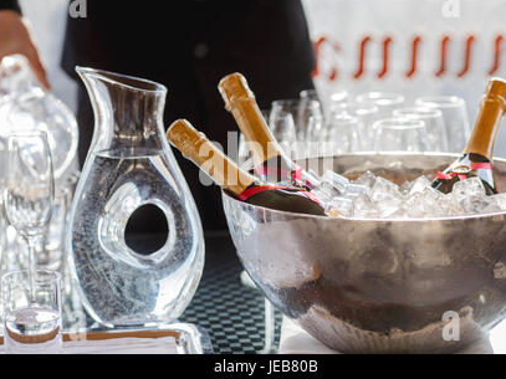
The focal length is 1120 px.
**Question:** What depth does the camera see the glass pitcher located at column 118, row 196 at? Measure in cm. Roughly is fine. Just the number.
**Answer:** 122

**Question:** Report the depth value at the stemmed glass located at column 29, row 189. Measure in cm. Roughly is fine. Just the number.
**Answer:** 128

**Question:** The spot at pixel column 449, row 288 — depth? Measure in cm. Roughly is fine. Just the number.
**Answer:** 104

**Question:** What's the distance from my viewpoint to the spot at pixel column 274, row 291? Measure in cm. Roughly is fine. Just the number.
**Answer:** 110

**Question:** For the spot at pixel column 40, row 306 and the spot at pixel column 372, row 157, which is farther from the camera?
**Answer:** spot at pixel column 372, row 157

**Question:** How far is the glass pitcher located at column 118, row 196 to the stemmed glass located at column 29, row 189? Measure in cm. Roughly is fine. Just the number.
**Answer:** 13

